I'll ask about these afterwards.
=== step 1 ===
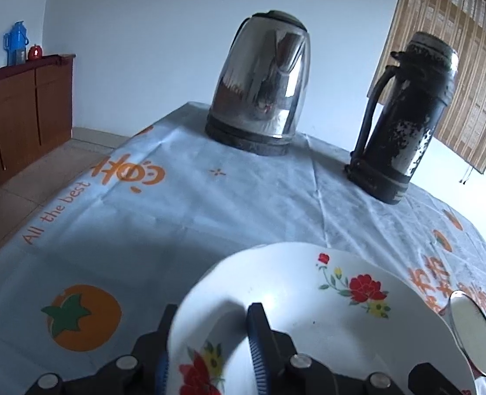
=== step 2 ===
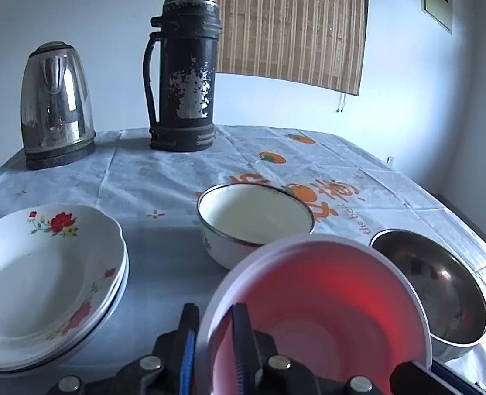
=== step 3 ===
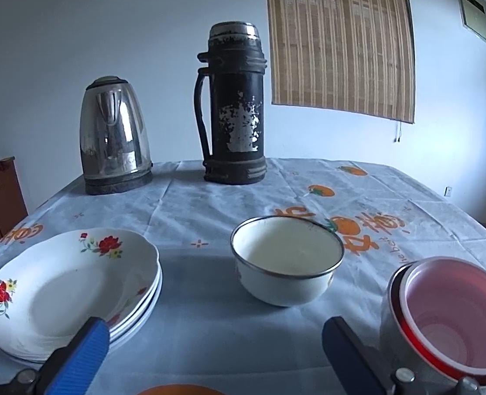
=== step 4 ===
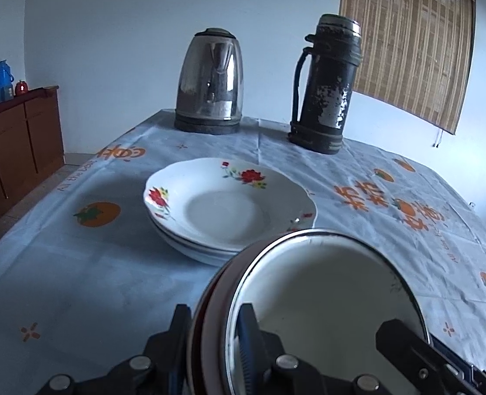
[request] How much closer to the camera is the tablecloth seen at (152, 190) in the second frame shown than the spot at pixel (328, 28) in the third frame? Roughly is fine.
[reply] 48 in
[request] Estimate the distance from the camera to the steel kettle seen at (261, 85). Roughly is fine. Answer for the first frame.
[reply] about 16 in
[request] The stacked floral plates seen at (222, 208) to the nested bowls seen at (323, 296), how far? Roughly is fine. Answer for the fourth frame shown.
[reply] about 7 in
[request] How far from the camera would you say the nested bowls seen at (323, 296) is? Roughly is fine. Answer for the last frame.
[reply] about 5 in
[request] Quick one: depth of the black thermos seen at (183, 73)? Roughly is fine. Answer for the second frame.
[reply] about 17 in
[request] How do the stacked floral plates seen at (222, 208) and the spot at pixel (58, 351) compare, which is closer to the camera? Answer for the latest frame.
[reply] the spot at pixel (58, 351)
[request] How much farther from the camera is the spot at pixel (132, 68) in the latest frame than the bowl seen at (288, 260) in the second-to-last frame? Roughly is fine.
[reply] 57 in
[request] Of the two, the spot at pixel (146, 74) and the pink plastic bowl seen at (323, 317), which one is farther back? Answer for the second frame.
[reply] the spot at pixel (146, 74)
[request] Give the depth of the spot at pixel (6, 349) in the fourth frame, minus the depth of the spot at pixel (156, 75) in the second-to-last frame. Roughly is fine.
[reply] -59 in
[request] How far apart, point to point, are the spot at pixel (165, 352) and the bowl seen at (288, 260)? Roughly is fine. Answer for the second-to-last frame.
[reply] about 6 in
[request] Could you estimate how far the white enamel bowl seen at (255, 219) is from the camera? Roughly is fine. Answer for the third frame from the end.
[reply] about 11 in
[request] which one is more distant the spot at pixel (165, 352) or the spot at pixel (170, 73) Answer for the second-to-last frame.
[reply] the spot at pixel (170, 73)
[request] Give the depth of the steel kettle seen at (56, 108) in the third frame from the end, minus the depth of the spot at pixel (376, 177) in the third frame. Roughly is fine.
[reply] -10 in
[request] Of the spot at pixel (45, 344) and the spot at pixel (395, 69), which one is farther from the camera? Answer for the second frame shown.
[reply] the spot at pixel (395, 69)
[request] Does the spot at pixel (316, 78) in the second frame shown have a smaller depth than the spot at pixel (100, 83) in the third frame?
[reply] no
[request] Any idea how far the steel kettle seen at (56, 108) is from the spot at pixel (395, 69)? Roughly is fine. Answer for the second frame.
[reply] about 100 in
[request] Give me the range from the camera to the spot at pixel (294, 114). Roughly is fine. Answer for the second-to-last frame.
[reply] about 71 in
